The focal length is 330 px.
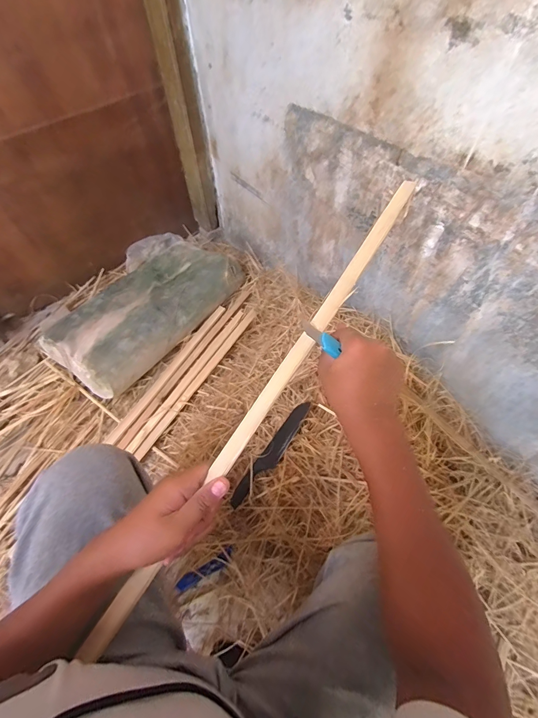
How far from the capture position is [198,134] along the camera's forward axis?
1.030 m

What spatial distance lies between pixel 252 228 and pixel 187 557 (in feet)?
3.251

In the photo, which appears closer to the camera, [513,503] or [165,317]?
[513,503]

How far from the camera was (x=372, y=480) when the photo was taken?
1.107 feet

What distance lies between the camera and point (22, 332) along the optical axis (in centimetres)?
111.9

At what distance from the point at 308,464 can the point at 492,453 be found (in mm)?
419

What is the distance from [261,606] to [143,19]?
4.625 ft

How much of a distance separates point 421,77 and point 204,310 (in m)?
0.766

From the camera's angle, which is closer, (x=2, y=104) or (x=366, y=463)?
(x=366, y=463)

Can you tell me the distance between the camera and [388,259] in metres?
0.749

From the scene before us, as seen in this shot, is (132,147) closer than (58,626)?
No

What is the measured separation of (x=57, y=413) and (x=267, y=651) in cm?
80.8

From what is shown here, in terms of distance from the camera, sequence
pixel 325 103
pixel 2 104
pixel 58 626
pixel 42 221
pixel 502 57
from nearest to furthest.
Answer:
pixel 58 626
pixel 502 57
pixel 325 103
pixel 2 104
pixel 42 221

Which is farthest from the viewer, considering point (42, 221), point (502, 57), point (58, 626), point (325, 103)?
point (42, 221)

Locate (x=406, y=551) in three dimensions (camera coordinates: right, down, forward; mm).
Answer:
(125, 175, 305)

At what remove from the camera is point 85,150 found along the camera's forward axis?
976 mm

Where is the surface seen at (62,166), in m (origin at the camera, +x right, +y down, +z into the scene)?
(-0.597, -0.557, 0.967)

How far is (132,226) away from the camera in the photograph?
3.987 ft

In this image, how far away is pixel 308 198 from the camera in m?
0.847

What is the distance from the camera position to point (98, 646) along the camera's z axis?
0.345 m

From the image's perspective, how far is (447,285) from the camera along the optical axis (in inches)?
26.31

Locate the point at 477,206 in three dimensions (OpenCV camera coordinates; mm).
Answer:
(338, -247, 542)

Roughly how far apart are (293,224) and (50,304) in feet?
2.977
